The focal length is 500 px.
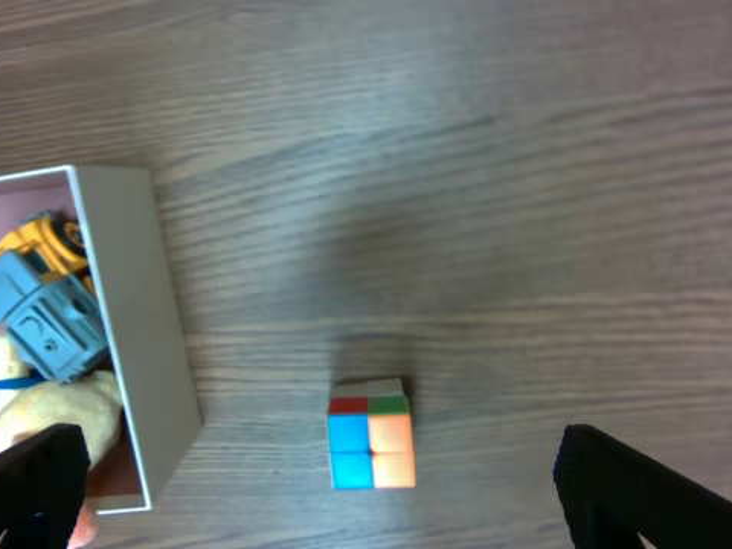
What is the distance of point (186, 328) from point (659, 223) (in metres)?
0.315

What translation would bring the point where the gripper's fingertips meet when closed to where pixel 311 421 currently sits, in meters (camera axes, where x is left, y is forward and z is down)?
(0.029, 0.256, 0.070)

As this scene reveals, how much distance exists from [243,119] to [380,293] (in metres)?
0.144

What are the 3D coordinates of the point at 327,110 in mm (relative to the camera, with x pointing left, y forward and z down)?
(25, 310, -103)

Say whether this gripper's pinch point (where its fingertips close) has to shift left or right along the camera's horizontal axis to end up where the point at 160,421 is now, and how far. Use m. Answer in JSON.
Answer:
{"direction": "left", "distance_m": 0.113}

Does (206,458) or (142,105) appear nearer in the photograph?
(142,105)

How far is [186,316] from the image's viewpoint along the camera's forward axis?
33.5 centimetres

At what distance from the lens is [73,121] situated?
0.310 metres

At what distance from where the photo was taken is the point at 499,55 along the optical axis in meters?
0.305

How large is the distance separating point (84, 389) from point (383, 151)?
234mm

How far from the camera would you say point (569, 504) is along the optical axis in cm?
9.5

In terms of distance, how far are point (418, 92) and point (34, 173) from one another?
0.724 ft

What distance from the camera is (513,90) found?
30.9 centimetres

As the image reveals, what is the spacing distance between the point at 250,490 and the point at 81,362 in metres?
0.163

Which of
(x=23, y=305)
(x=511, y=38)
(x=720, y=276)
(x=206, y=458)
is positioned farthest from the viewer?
(x=206, y=458)

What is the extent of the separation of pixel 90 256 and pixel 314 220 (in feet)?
0.457

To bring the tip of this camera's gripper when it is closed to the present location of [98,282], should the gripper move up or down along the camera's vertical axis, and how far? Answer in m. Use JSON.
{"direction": "up", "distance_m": 0.030}

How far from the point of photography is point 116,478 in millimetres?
284

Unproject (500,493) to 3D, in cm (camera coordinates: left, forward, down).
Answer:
(-9.4, 36.1, 15.5)

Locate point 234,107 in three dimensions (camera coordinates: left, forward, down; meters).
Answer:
(0.085, 0.309, -0.107)

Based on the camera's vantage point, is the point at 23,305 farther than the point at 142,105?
No

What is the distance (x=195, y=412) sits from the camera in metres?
0.344

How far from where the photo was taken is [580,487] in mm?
91

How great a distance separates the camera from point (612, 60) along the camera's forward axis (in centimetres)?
30.7

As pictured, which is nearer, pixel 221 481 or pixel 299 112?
pixel 299 112

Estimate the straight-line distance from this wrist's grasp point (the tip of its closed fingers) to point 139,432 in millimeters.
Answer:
205

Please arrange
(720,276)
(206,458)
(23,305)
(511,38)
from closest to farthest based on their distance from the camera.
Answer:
1. (23,305)
2. (511,38)
3. (720,276)
4. (206,458)
